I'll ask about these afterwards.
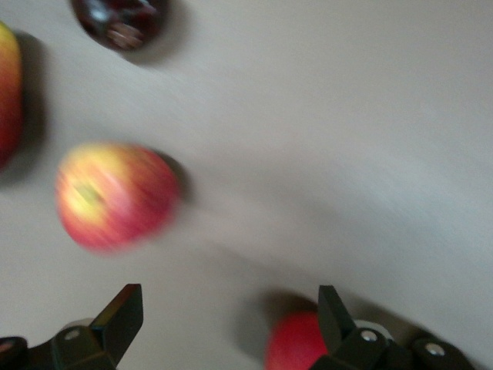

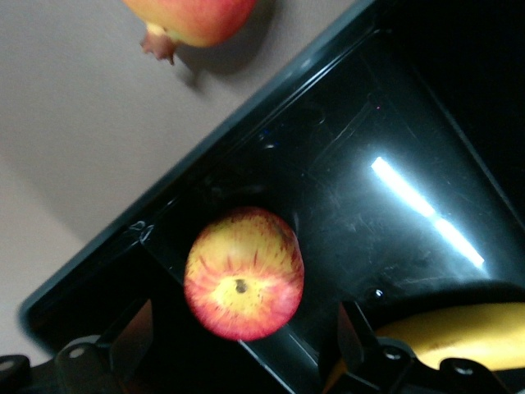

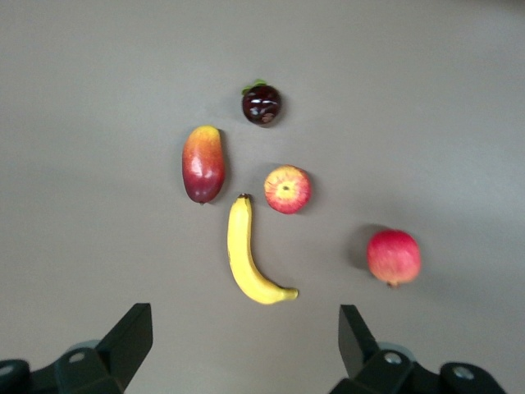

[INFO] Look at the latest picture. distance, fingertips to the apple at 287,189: 306 millimeters.
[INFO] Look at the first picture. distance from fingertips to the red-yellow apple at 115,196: 93 millimeters.
